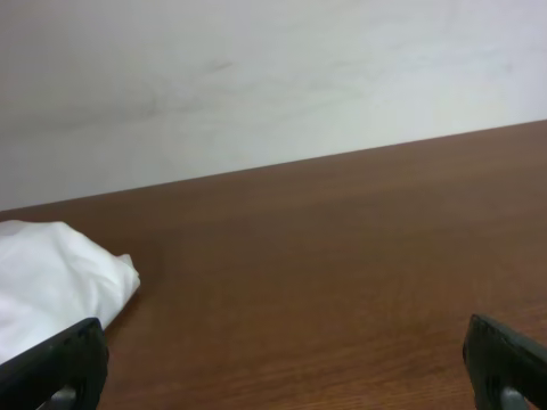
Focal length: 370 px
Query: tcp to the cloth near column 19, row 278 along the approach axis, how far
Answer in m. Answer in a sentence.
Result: To be level with the cloth near column 19, row 278, the gripper must still advance 0.179 m.
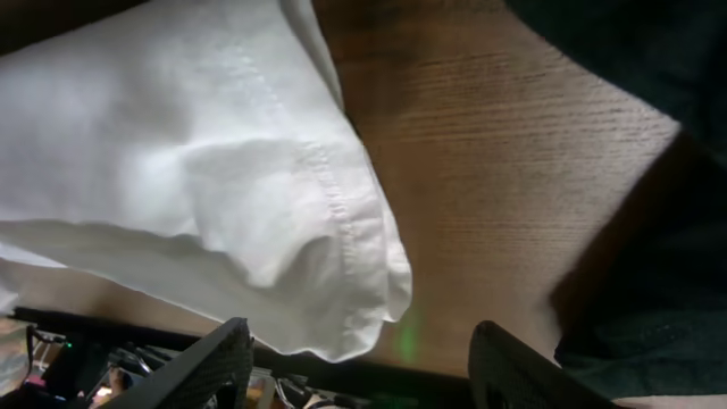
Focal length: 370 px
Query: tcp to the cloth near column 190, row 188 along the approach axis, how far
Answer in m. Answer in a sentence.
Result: To be level with the cloth near column 190, row 188, the gripper must still advance 0.057 m.
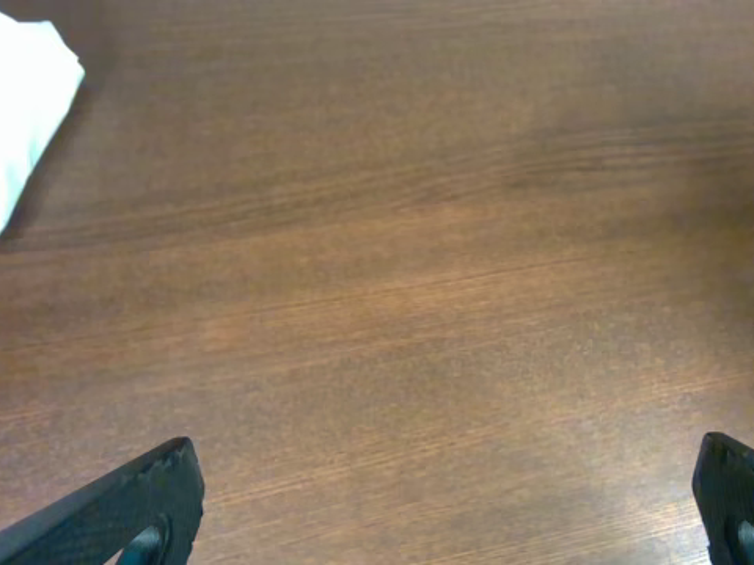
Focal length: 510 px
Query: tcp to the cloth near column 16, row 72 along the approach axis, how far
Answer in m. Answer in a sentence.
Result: To be level with the cloth near column 16, row 72, the gripper must still advance 0.286 m.
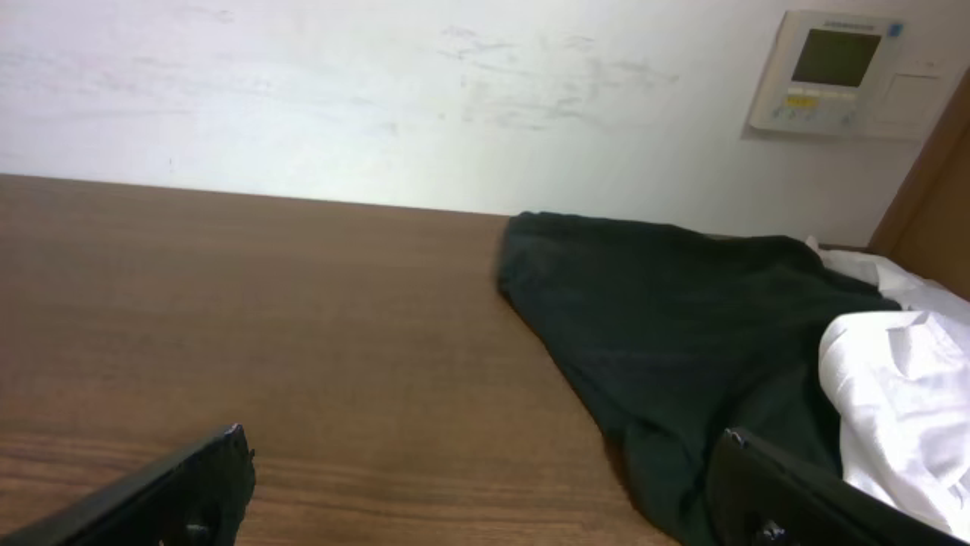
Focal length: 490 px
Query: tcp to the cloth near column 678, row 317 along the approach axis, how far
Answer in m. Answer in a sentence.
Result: To be level with the cloth near column 678, row 317, the gripper must still advance 0.313 m.
